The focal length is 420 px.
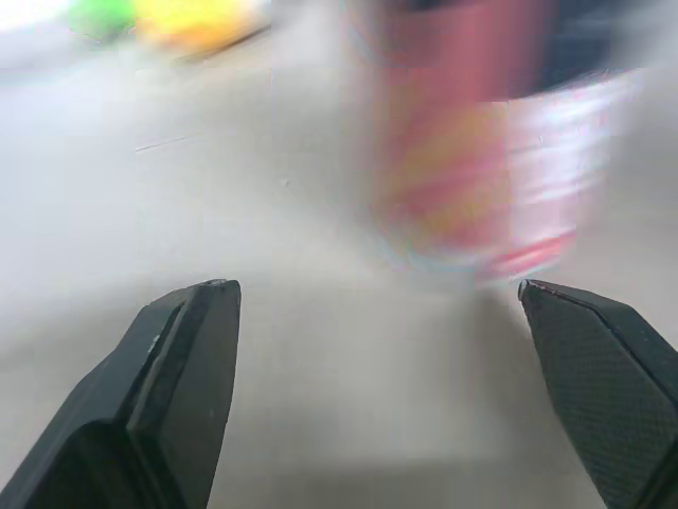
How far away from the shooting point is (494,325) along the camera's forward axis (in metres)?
0.10

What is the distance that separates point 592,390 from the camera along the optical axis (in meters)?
0.07

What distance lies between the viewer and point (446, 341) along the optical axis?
0.329 feet

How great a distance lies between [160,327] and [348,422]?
0.138ft

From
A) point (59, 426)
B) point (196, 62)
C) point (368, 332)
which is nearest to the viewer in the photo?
point (59, 426)

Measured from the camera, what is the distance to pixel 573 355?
78 mm

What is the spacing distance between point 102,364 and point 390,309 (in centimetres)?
6.6

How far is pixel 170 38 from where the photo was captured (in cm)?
26.1

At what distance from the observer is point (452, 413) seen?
0.09 meters

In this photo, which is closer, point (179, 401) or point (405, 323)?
point (179, 401)

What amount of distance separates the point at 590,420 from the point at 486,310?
36 mm

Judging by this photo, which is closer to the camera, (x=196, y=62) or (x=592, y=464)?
(x=592, y=464)

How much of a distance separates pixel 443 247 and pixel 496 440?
4.9cm

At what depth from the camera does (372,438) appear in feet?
0.28

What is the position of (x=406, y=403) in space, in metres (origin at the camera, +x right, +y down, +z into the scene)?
(0.014, 0.032, 0.090)

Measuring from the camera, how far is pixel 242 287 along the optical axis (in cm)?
11.4

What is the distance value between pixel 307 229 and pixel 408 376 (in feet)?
0.18

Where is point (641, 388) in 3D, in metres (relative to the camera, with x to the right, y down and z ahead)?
(0.045, 0.020, 0.062)

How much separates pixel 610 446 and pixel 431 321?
0.149ft

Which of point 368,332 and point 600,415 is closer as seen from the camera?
point 600,415

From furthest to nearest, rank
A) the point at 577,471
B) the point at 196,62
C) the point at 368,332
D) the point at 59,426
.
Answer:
the point at 196,62 → the point at 368,332 → the point at 577,471 → the point at 59,426

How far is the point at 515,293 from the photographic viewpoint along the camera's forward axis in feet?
0.34

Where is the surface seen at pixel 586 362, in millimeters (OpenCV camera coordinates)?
(44, 19, 74)
